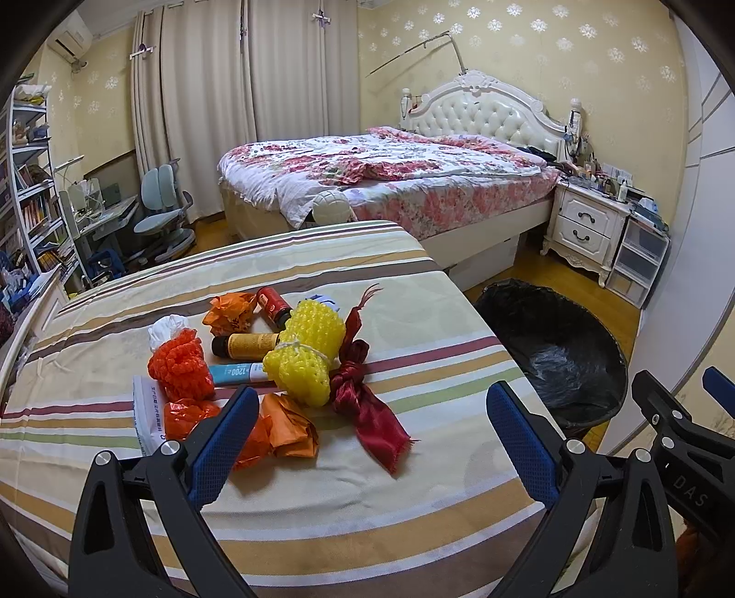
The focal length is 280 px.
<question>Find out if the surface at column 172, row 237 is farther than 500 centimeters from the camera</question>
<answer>No</answer>
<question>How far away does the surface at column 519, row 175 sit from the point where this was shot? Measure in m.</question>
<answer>~1.140 meters</answer>
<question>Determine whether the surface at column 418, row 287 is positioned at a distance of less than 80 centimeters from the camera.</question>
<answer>Yes</answer>
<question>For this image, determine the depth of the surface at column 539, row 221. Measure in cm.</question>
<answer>~152.9 centimeters</answer>
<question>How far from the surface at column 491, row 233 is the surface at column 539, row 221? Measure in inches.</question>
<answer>~25.7 inches</answer>
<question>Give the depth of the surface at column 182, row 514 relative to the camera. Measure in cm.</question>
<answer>~4.0 centimeters</answer>
